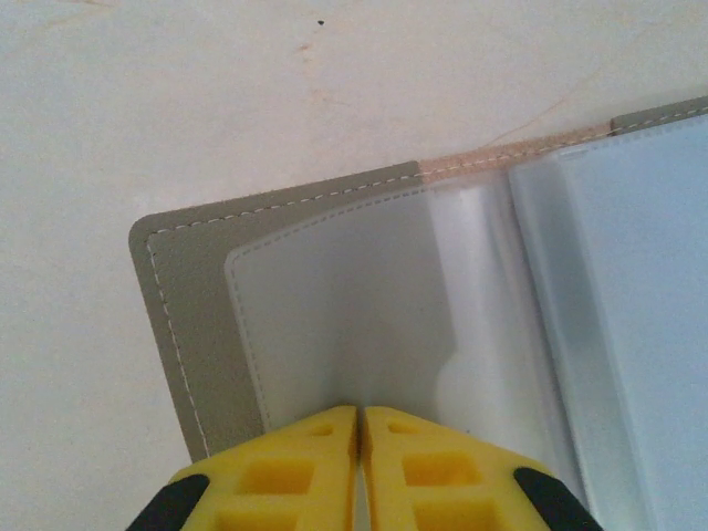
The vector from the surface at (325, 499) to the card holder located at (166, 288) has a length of fifty-six millimetres.
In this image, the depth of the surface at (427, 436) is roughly seventy-four millimetres.
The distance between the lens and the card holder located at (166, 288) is ninety-one millimetres.
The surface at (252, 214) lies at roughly ninety-five millimetres from the camera.
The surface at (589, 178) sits eighty-eight millimetres from the camera.
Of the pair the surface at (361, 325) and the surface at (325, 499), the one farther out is the surface at (361, 325).
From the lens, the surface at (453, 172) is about ninety-four millimetres away.
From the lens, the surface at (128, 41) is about ninety-eight millimetres away.
